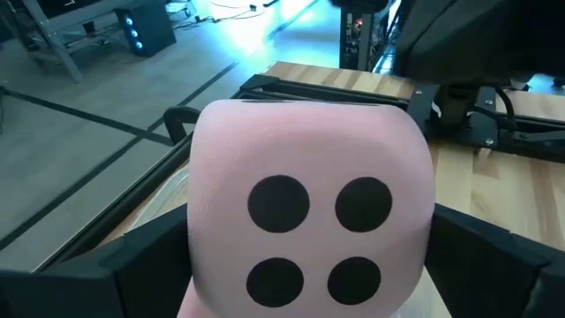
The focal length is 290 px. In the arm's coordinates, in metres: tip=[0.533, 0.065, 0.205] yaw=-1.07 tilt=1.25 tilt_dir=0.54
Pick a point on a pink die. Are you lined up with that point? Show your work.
Pink die: pixel (312, 197)
Where the gripper would land, going straight down: (310, 211)
Error right in the picture ≈ 0.001 m
Error up in the picture ≈ -0.017 m (measured parallel to the ground, though from here the point appears above the landing spot)
Picture right, in the arm's axes = (cos(yaw), sin(yaw)) = (cos(-1.07), sin(-1.07)) = (0.480, -0.877)
Picture up, in the arm's axes = (-sin(yaw), cos(yaw)) = (0.877, 0.480)
Move = error right × picture right + error up × picture up = 0.001 × (0.480, -0.877) + (-0.017) × (0.877, 0.480) = (-0.014, -0.009) m
New position = tip + move = (0.533, 0.065) + (-0.014, -0.009) = (0.519, 0.056) m
Length of the move = √((-0.014)² + (-0.009)²) = 0.017 m
Lined up (within 0.02 m)? 0.017 < 0.02, so yes
